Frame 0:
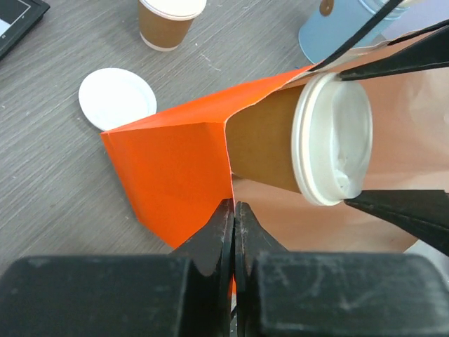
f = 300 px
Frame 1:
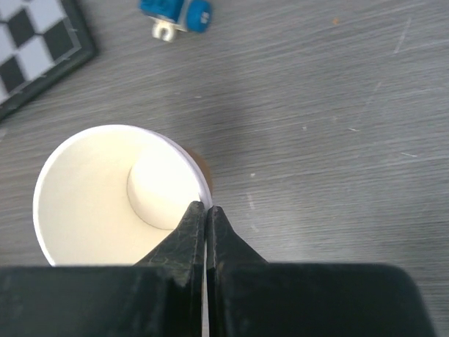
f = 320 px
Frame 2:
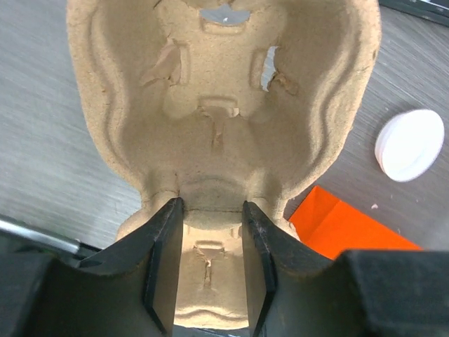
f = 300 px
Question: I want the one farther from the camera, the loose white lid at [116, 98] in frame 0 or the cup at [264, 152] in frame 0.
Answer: the loose white lid

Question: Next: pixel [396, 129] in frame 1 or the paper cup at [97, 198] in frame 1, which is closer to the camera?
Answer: the paper cup at [97, 198] in frame 1

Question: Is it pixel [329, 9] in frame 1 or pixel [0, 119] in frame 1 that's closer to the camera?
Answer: pixel [329, 9] in frame 1

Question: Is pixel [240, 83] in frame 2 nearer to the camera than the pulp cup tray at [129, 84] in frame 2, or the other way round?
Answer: the pulp cup tray at [129, 84] in frame 2

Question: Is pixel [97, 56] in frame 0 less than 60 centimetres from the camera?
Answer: yes

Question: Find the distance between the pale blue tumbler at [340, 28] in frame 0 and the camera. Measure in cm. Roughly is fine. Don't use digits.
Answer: forty-seven centimetres

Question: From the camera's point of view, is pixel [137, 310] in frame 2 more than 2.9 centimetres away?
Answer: yes

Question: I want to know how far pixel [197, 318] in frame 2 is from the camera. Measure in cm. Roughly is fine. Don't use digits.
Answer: sixteen centimetres

